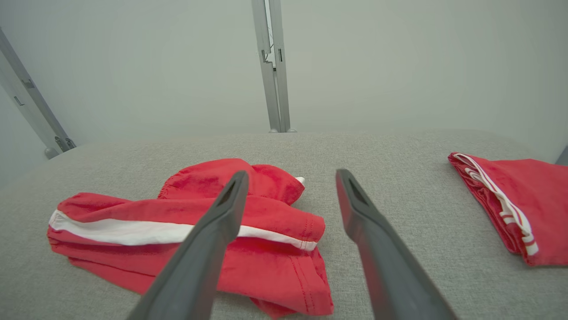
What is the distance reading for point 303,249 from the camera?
20.5 cm

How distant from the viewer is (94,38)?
2.339ft

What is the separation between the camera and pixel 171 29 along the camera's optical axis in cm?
66.7

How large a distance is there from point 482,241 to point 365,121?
1.835 ft

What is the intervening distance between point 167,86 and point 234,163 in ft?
2.195

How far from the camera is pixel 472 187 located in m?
0.281

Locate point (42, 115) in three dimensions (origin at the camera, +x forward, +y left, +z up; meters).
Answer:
(0.872, 1.018, 0.184)

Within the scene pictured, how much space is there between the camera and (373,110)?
71.2 centimetres

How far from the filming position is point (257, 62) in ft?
2.249

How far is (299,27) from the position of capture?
0.617 metres

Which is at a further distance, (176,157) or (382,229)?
(176,157)

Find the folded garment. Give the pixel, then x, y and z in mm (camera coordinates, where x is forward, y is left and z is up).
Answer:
(515, 205), at (233, -259, -51)

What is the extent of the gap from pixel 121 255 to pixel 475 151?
1.745ft

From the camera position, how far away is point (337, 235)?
9.55 inches

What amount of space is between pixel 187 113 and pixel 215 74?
0.198 metres

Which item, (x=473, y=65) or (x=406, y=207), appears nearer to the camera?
(x=406, y=207)

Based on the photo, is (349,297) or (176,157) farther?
(176,157)

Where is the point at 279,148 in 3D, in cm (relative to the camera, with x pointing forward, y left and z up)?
(41.6, 0.7, 2.0)
